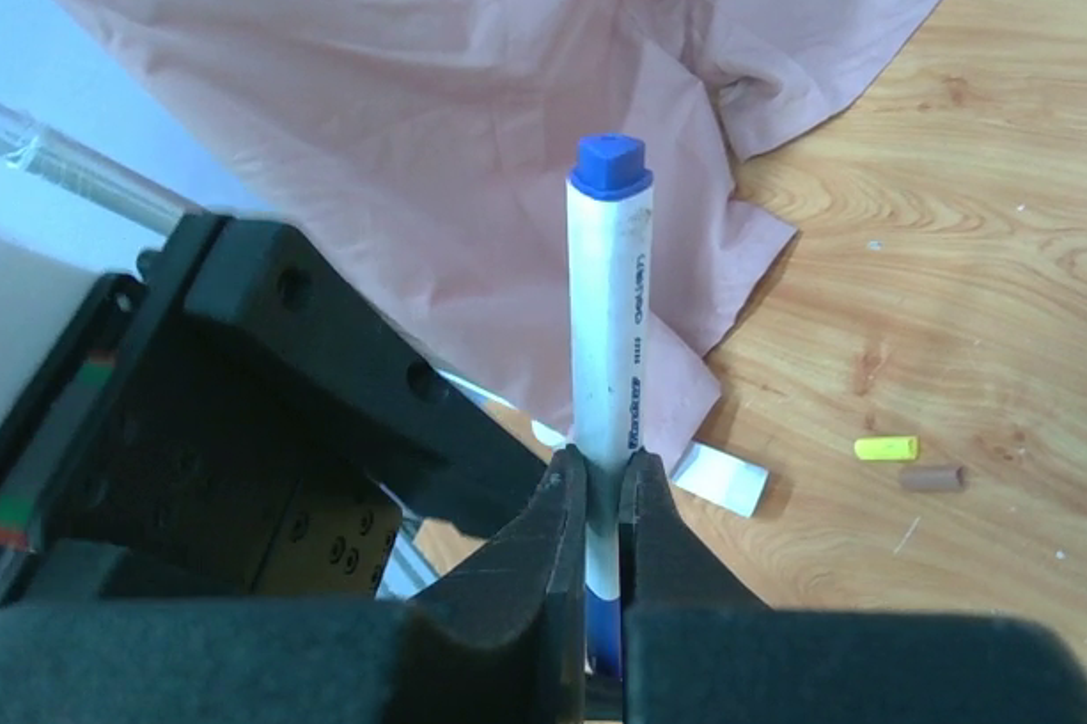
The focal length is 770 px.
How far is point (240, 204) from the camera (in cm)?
52.9
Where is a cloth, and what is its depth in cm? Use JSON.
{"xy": [392, 84], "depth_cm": 40.8}
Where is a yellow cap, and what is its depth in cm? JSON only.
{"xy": [873, 448], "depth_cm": 40.5}
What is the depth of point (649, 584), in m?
0.084
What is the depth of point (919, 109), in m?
0.471
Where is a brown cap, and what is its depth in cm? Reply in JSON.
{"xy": [924, 478], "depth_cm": 38.2}
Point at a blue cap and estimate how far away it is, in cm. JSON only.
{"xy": [610, 176], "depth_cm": 10.1}
